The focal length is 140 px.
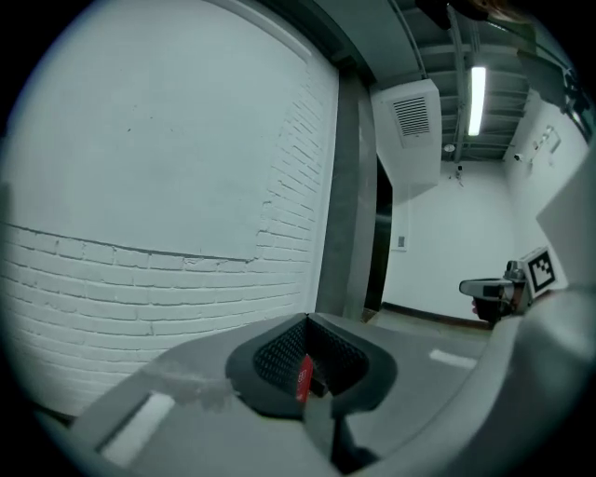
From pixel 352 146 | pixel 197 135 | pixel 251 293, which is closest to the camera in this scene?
pixel 197 135

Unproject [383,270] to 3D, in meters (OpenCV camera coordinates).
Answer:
(1.567, 0.580, 2.393)

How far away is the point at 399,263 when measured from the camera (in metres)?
2.365

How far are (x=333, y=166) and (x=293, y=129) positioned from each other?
37.1 cm

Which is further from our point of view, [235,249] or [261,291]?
[261,291]

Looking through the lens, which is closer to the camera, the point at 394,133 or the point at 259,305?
the point at 259,305

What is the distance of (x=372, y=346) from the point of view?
0.190 ft

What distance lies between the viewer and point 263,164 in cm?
57.3

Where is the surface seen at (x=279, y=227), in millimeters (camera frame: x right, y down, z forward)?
(-97, -59, 674)

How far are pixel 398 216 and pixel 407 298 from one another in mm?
1600

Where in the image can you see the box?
(304, 378)

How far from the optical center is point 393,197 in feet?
8.266

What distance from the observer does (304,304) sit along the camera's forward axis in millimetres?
839

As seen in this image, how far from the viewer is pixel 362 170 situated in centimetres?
81.3

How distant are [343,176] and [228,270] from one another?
2.761 feet

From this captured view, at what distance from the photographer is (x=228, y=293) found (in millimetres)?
512

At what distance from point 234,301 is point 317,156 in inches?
36.70

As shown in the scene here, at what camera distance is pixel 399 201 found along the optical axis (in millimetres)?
2434
